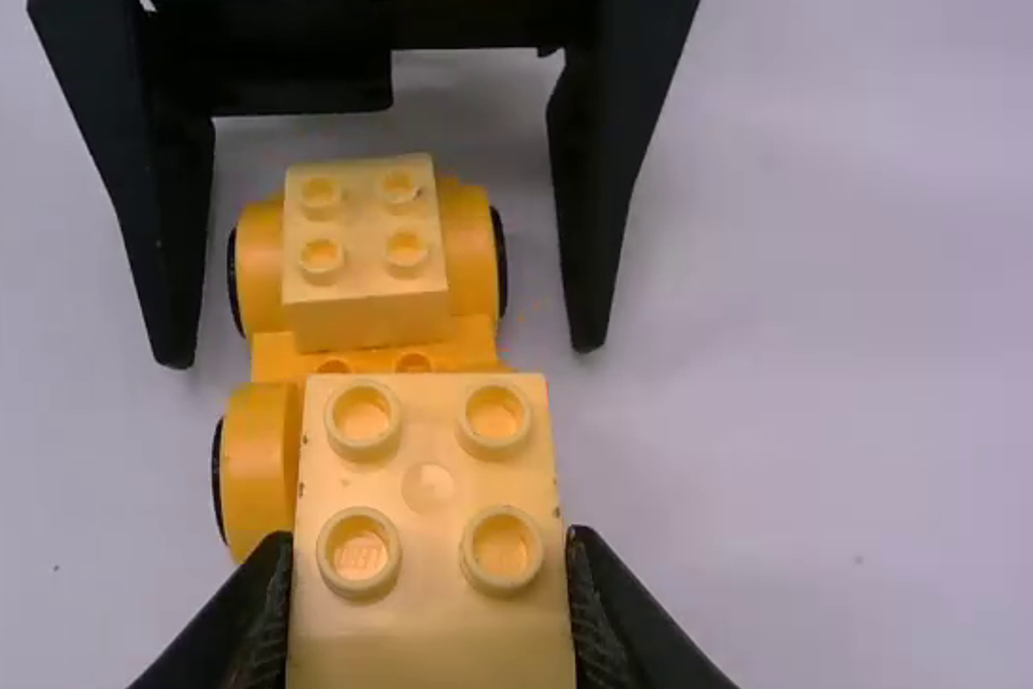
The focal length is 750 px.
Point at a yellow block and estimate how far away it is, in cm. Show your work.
Pixel: (430, 623)
Edges: (296, 560), (562, 560)
Apparent size = 562 - 296 = 266 px
True size ~ 3.2 cm
Depth = focal length * true size / apparent size = 750 * 3.2 / 266 = 9.0 cm
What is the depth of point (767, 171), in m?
0.21
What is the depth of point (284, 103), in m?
0.20
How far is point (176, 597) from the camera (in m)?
0.15
